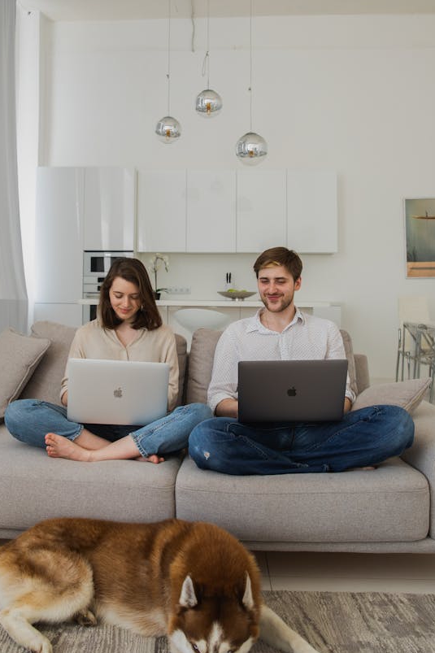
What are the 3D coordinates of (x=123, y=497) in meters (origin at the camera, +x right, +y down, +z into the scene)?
(-0.29, 0.53, 1.93)

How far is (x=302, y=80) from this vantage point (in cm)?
649

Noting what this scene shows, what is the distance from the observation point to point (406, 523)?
76.2 inches

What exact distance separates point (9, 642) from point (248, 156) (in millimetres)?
4027

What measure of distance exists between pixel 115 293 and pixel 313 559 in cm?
121

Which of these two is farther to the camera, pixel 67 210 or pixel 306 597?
pixel 67 210

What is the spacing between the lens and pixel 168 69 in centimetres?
653

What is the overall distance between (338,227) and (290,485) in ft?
16.3

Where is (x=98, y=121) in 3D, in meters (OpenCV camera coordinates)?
(-1.30, -2.24, 6.54)

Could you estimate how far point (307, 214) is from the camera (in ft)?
20.5

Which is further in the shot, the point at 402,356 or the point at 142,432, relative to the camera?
the point at 402,356

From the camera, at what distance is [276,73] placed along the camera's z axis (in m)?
6.50

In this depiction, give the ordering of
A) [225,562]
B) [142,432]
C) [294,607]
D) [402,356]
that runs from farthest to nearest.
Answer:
[402,356] > [142,432] > [294,607] > [225,562]

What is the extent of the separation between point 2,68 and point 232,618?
555 cm

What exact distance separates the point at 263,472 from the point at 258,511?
145mm

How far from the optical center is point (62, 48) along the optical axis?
6.52 metres

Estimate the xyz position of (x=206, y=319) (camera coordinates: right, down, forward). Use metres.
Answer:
(-0.09, -0.06, 4.89)

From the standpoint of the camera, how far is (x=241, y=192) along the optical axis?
626cm

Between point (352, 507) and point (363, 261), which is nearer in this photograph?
point (352, 507)

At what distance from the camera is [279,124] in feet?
21.4

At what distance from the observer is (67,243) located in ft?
20.1

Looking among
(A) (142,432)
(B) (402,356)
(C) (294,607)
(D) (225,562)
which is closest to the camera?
(D) (225,562)

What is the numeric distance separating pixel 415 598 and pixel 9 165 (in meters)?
5.08
